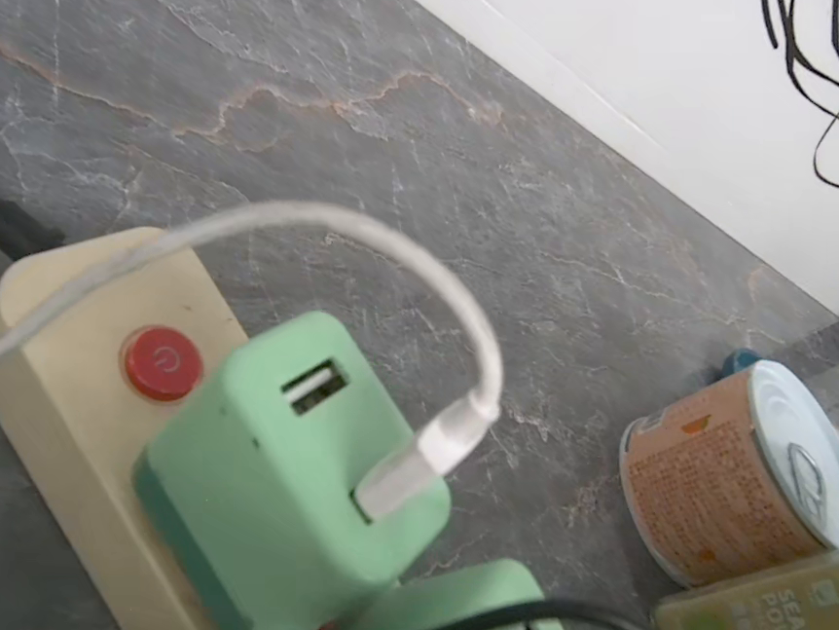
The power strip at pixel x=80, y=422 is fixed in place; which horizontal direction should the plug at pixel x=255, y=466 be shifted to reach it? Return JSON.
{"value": "left"}

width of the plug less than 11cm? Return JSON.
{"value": true}

